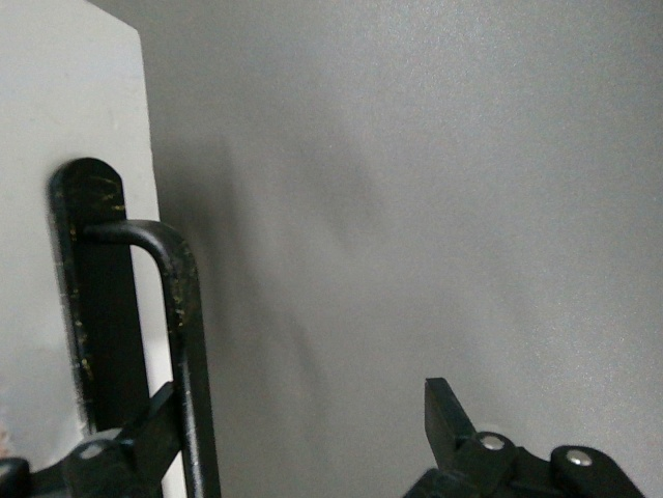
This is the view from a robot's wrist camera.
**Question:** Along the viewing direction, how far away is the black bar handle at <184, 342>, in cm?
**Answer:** Approximately 12.1 centimetres.

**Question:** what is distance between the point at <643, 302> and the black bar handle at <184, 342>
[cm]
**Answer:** Around 26.0 centimetres.

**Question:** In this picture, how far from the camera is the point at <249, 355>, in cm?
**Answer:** That's 30.5 centimetres.

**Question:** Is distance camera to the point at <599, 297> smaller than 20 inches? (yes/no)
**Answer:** yes

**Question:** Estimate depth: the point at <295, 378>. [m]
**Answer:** Roughly 0.300 metres from the viewpoint.

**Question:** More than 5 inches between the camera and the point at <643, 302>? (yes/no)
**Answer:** yes

